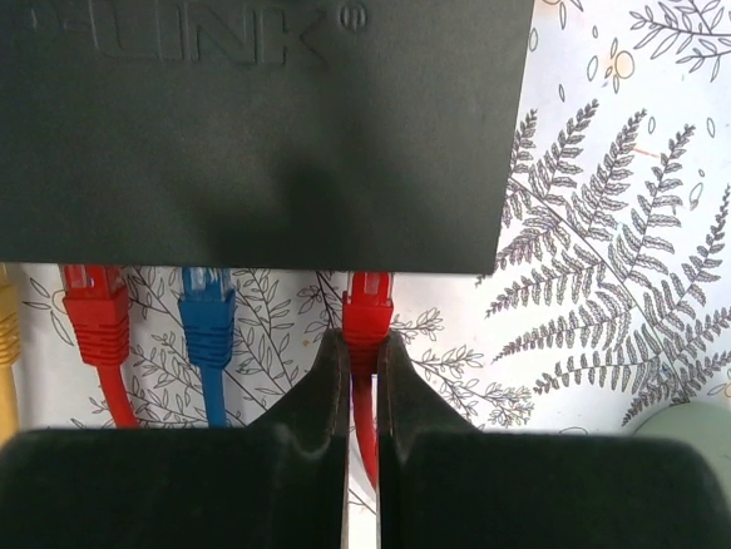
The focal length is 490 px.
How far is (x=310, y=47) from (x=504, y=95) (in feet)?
0.133

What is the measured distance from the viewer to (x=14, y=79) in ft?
0.311

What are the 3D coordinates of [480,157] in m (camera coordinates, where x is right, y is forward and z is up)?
(0.025, 0.106, 0.025)

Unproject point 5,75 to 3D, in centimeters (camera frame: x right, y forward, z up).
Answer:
(-6.9, 9.5, 3.8)

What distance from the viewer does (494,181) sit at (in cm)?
10.8

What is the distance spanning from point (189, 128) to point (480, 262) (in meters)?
0.070

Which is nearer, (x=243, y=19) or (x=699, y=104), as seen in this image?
(x=243, y=19)

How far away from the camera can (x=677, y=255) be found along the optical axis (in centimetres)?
17.5

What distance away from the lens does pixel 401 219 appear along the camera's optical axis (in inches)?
4.32

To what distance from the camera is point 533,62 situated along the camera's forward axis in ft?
0.483

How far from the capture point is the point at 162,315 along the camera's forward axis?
0.497 feet

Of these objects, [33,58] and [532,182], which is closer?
[33,58]

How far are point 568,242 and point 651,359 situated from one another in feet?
0.208

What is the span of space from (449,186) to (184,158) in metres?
0.056

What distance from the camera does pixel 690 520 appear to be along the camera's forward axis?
31mm

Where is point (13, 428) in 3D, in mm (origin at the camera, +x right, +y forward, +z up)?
(-101, 140, -44)

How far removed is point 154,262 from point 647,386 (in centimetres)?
18.4

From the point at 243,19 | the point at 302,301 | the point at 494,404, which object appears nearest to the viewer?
the point at 243,19

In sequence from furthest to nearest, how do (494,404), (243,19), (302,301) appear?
(494,404) → (302,301) → (243,19)

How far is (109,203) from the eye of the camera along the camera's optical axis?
0.341ft

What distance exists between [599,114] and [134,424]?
6.82 inches

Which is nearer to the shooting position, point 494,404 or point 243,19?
point 243,19

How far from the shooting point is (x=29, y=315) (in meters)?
0.145
